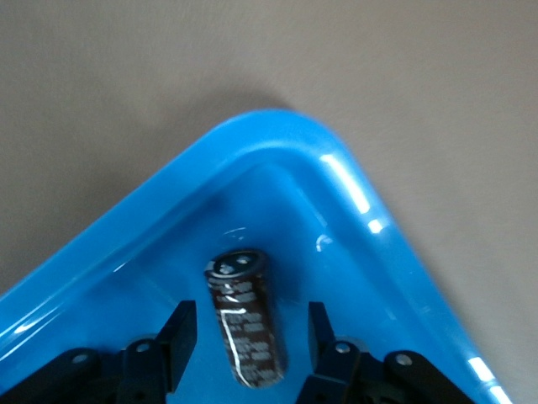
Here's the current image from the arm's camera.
gripper aperture needed for the capacitor?
Answer: 2.1 cm
Find the distance between the capacitor and the camera.
Answer: 13.3 cm
